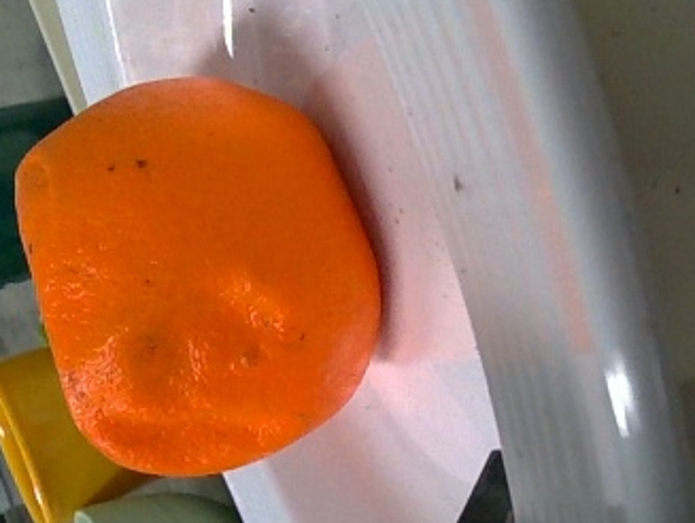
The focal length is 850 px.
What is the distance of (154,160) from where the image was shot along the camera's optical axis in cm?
14.1

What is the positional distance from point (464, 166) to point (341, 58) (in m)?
0.087

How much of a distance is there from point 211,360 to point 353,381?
2.9 cm

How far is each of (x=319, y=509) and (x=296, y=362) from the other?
7.2cm

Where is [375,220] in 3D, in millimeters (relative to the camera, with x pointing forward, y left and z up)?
(153, -5, 7)

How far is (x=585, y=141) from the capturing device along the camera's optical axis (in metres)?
0.051

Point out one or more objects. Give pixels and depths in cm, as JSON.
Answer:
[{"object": "orange", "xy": [196, 277], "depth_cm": 13.7}, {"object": "plate", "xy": [519, 190], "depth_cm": 5.7}]

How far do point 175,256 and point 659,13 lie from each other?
0.082 metres

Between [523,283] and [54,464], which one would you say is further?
[54,464]

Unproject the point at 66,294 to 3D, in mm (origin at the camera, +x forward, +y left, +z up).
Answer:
(139, 44, -5)

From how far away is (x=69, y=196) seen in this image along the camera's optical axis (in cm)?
14.0

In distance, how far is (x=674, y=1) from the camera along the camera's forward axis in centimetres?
8.5

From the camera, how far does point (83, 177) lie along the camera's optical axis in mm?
141

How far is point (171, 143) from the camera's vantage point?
142 mm

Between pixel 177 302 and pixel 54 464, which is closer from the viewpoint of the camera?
pixel 177 302

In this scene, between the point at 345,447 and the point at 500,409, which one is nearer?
the point at 500,409

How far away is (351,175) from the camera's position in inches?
6.12

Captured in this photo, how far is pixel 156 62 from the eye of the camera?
20.7cm
